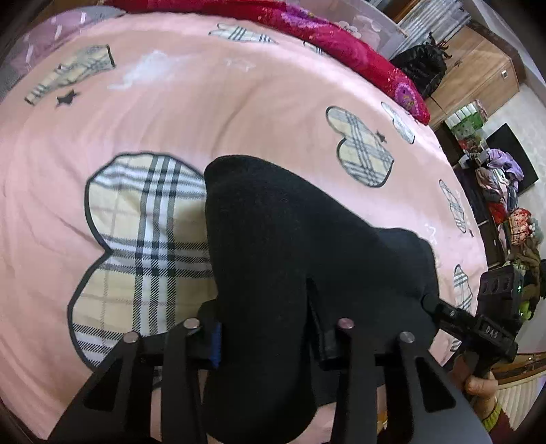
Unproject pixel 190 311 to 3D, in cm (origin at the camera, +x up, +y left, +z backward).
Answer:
(-6.0, 5.7, -13.8)

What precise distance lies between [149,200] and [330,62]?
0.753 meters

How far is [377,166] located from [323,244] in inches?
11.24

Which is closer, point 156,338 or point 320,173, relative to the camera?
point 156,338

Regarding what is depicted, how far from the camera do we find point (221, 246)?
0.109 metres

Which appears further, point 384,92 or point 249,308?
point 384,92

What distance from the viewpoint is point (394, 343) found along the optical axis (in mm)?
67

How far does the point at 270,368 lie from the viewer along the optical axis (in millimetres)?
72

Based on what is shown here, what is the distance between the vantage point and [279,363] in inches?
2.90

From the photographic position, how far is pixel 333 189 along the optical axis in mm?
258

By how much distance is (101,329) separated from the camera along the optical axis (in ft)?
0.326

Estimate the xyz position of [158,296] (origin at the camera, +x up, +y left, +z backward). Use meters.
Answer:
(-0.049, 0.080, -0.132)

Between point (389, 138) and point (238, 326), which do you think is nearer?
point (238, 326)

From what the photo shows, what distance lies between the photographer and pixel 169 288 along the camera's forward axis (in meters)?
0.138

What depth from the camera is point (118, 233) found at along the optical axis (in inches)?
5.32

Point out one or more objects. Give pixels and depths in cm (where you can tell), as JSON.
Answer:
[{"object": "folded black pants", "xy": [307, 256]}, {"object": "pink bedsheet", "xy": [205, 109], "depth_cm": 22.6}, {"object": "red sequined pillow", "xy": [341, 48]}]

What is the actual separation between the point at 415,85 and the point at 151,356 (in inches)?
105.98

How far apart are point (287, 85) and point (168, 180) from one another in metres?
0.306
